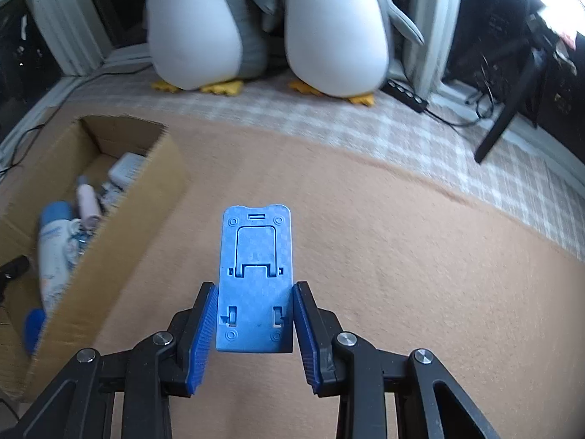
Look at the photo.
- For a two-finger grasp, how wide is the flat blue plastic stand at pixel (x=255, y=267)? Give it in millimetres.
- approximately 36 millimetres
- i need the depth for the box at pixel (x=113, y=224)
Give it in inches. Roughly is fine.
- approximately 6 inches
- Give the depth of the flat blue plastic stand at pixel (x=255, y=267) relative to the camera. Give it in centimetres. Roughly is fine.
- approximately 13 centimetres
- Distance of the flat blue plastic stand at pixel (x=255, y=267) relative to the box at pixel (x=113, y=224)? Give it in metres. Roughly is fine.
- approximately 0.10 metres
